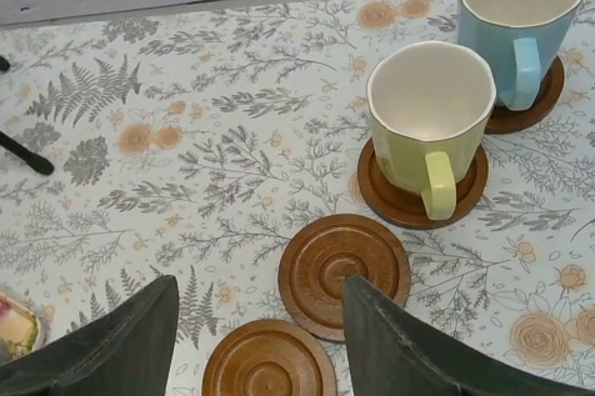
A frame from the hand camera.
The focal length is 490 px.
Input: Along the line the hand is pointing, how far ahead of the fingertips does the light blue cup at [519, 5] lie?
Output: About 27.8cm.
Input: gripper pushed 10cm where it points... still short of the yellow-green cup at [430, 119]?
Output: Yes.
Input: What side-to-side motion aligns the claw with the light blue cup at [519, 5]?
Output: 19.1cm to the right.
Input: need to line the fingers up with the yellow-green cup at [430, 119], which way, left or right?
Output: Right.
